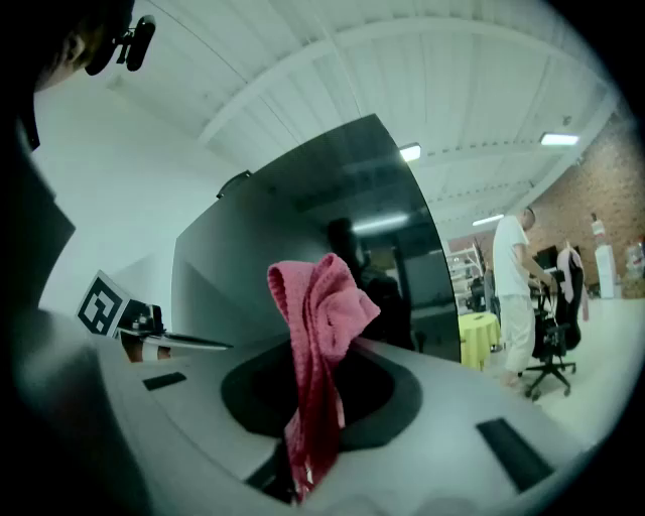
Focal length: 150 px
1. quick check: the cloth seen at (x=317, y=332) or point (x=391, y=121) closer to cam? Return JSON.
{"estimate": "cloth seen at (x=317, y=332)"}
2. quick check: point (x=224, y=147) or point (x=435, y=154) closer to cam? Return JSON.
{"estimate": "point (x=224, y=147)"}
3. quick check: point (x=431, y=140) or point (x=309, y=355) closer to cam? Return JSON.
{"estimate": "point (x=309, y=355)"}
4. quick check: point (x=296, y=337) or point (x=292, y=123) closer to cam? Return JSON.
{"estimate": "point (x=296, y=337)"}
